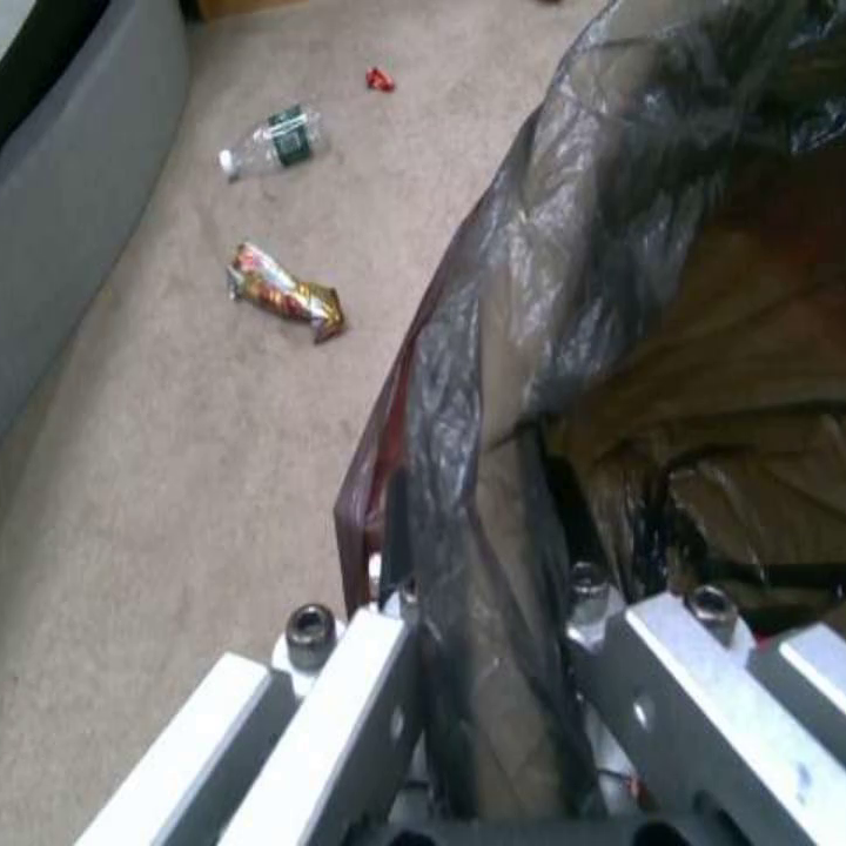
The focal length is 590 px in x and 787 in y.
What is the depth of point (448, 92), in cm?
109.0
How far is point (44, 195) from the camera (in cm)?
77.3
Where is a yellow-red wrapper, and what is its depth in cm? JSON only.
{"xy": [259, 280], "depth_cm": 80.3}
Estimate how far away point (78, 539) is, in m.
0.649
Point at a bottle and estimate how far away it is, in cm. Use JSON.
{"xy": [290, 136], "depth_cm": 102.8}
